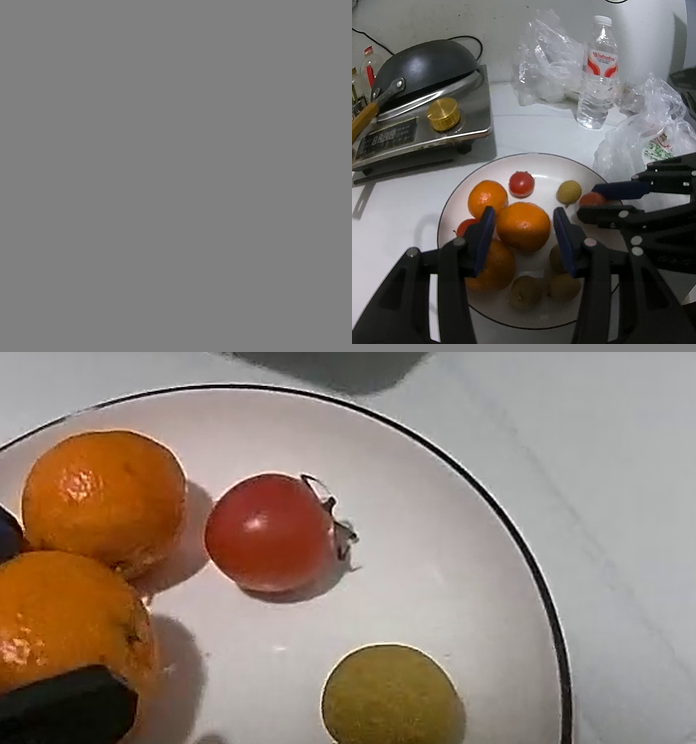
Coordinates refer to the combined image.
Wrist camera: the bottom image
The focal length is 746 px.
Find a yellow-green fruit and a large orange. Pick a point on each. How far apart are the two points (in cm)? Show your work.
Yellow-green fruit: at (392, 712), depth ≈ 13.5 cm
Large orange: at (54, 625), depth ≈ 12.8 cm
Difference across the image ≈ 6.3 cm
Depth difference = 13.5 - 12.8 = 0.7 cm
Straight-line distance = √(difference across the image² + depth difference²) = √(6.3² + 0.7²) = 6.3 cm
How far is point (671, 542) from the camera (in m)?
0.183
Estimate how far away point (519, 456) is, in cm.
20.6
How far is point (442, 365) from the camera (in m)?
0.233
